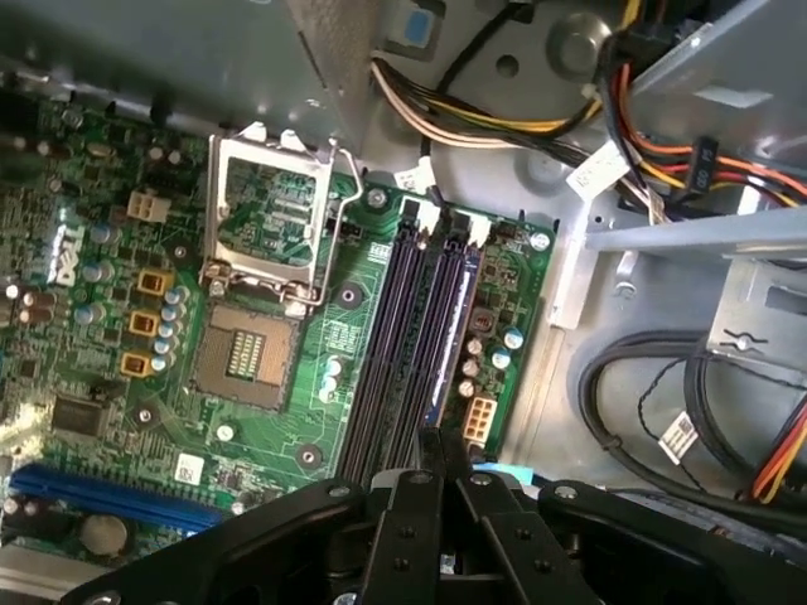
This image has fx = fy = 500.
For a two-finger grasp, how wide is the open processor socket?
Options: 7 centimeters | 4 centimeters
4 centimeters
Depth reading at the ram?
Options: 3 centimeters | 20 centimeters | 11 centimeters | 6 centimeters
20 centimeters
